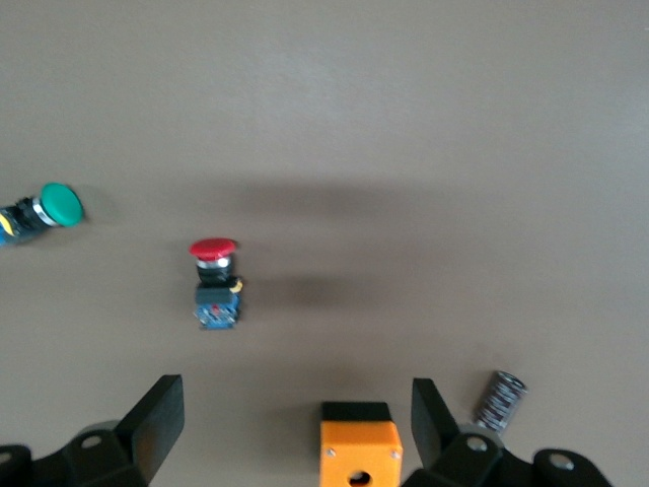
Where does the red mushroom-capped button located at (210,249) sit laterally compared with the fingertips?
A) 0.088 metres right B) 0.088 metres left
B

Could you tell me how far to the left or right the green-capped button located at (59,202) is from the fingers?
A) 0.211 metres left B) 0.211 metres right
A

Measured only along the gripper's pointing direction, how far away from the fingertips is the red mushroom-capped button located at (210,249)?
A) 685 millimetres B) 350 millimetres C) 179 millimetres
C

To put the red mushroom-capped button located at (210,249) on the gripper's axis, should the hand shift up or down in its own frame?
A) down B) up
B

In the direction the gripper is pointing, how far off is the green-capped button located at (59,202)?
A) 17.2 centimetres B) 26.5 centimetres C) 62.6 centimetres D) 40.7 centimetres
A

